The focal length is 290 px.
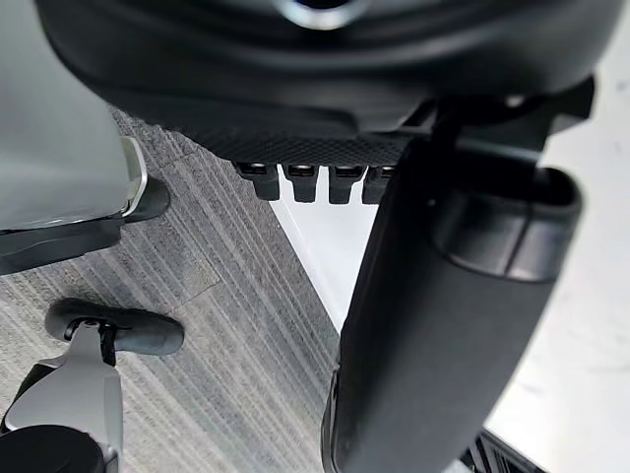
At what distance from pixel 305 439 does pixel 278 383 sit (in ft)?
0.563

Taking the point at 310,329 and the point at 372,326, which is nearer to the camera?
the point at 372,326

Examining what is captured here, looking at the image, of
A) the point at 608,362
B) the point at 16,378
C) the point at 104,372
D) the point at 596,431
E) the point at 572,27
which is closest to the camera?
the point at 572,27

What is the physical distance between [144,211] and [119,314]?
173mm

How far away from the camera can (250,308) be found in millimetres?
583

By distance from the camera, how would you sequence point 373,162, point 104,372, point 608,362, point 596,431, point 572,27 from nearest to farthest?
1. point 572,27
2. point 373,162
3. point 608,362
4. point 596,431
5. point 104,372

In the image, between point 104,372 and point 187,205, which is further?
point 187,205

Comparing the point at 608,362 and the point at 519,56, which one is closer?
the point at 519,56

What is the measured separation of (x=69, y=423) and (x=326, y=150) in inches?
12.86

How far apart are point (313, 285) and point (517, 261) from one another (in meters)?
0.604

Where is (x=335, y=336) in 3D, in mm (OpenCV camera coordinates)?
(16, 200, 680)

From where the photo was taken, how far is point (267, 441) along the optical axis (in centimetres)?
64.2

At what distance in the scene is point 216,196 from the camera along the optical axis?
52.6 cm

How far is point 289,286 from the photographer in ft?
2.009

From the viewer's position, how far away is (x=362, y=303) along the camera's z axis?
5.0 cm

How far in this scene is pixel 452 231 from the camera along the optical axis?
35 mm

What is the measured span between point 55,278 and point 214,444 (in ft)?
1.387

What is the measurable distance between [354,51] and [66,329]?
1.887 ft

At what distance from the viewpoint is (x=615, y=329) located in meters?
0.139

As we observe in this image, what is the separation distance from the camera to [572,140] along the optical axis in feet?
0.373

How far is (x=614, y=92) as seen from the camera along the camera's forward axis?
3.78 inches

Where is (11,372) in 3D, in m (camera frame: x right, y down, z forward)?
(-0.489, 0.188, 0.434)

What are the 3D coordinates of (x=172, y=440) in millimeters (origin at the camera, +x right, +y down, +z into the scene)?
(-296, 360, 550)
